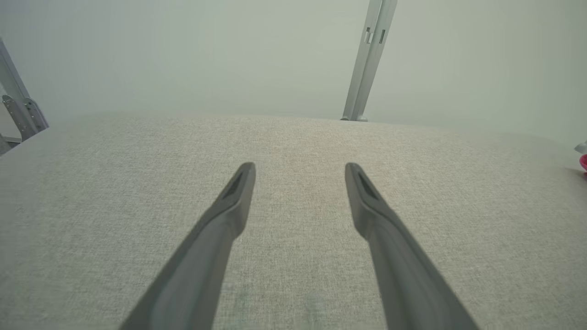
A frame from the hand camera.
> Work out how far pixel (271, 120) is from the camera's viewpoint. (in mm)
363mm
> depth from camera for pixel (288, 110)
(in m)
0.689m
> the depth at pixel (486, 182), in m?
0.285m
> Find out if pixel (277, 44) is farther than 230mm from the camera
yes
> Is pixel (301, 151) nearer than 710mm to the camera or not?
yes
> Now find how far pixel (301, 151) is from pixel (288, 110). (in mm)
420mm
